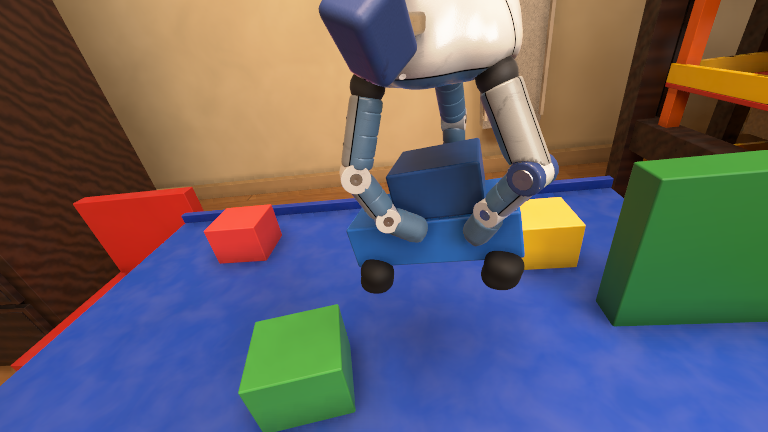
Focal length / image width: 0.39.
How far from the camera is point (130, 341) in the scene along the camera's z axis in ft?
1.417

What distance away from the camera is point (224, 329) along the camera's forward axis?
1.404 feet

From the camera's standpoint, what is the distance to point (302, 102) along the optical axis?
1.868 meters

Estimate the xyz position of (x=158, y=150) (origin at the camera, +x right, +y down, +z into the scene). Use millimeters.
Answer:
(-1487, -432, 2093)

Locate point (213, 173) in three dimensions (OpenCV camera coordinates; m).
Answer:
(-1.156, -0.288, 2.152)

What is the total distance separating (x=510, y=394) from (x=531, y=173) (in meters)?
0.255

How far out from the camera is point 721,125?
105.7 centimetres

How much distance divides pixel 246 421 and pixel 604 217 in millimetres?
584

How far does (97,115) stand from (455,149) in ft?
4.687

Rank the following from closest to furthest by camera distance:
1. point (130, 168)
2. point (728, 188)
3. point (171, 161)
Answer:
point (728, 188), point (130, 168), point (171, 161)

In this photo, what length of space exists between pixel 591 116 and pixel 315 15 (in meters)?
1.606

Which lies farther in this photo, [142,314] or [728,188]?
[142,314]

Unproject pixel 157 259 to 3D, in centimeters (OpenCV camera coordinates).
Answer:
(-43.2, 8.3, 60.5)

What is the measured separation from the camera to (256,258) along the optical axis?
55.0 cm

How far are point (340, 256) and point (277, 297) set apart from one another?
0.119 metres

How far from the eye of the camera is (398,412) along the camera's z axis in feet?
1.002

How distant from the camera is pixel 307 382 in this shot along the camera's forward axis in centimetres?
27.6

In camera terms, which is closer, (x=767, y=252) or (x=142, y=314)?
(x=767, y=252)

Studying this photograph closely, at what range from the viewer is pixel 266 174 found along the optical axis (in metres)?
2.128

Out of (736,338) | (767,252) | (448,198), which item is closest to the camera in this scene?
(448,198)

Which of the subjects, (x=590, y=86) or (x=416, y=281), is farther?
(x=590, y=86)

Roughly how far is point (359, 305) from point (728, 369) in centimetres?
38.3

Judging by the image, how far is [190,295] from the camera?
1.638 ft
